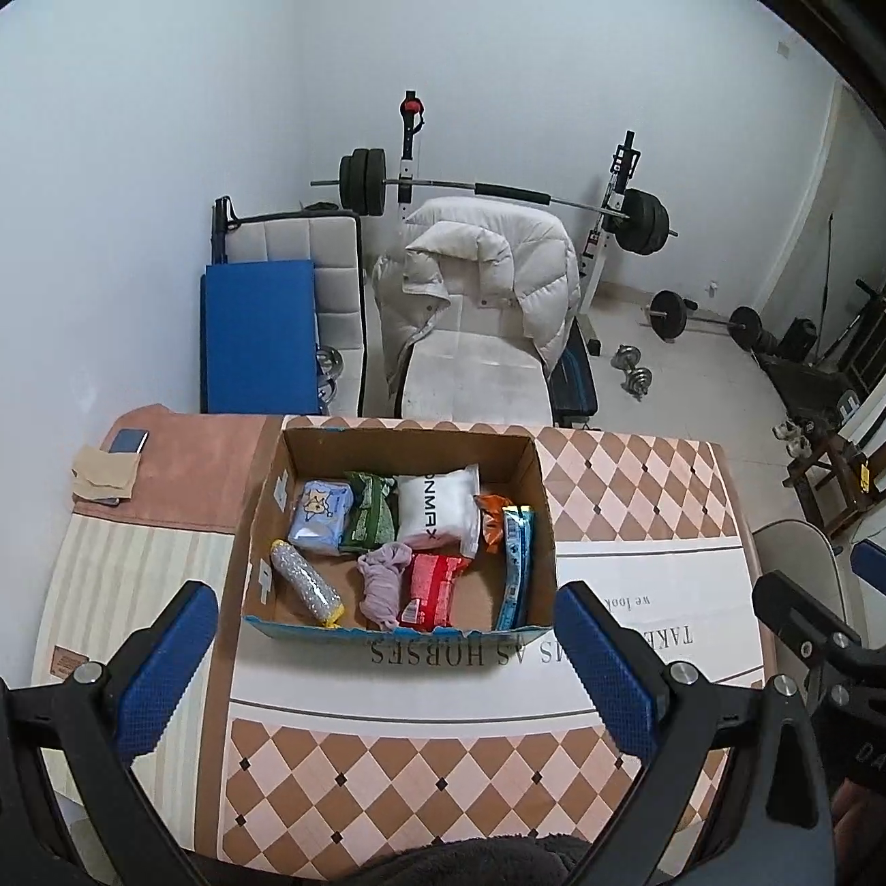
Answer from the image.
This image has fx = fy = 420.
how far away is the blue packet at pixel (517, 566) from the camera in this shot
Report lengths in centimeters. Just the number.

46.8

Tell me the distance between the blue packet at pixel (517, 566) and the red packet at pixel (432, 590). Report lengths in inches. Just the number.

4.1

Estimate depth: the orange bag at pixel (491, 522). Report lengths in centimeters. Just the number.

51.6

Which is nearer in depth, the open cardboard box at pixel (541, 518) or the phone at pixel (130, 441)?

open cardboard box

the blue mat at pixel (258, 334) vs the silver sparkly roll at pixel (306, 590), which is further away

blue mat

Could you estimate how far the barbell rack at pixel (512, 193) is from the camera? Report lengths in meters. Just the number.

1.465

